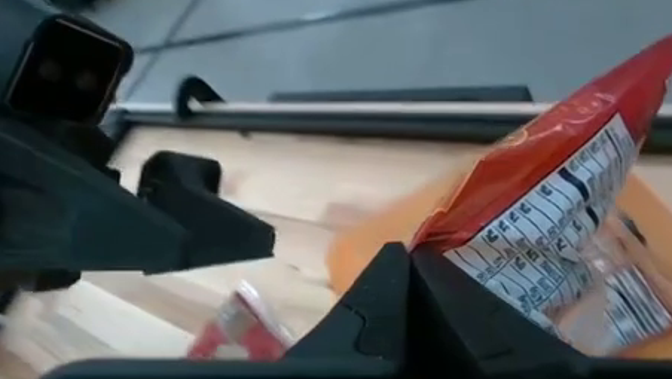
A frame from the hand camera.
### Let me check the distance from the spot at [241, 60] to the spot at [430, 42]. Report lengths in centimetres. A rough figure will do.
roughly 129cm

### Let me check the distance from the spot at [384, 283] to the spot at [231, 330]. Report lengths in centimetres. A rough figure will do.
roughly 37cm

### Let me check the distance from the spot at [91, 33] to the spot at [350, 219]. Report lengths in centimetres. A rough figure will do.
roughly 26cm

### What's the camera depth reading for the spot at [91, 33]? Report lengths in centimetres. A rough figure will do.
roughly 23cm

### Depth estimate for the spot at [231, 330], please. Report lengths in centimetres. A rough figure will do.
roughly 42cm

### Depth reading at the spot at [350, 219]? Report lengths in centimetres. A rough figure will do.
roughly 44cm

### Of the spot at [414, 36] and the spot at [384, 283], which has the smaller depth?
the spot at [384, 283]

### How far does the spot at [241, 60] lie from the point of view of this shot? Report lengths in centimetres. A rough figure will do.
roughly 288cm

